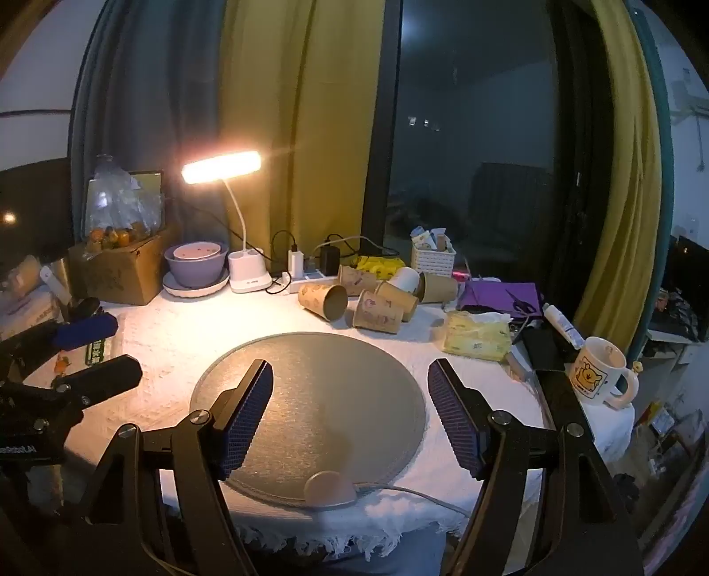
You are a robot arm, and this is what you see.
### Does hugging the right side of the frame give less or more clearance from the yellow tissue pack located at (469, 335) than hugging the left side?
less

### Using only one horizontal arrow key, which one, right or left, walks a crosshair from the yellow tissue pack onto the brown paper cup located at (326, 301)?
left

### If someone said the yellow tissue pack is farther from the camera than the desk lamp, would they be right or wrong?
wrong

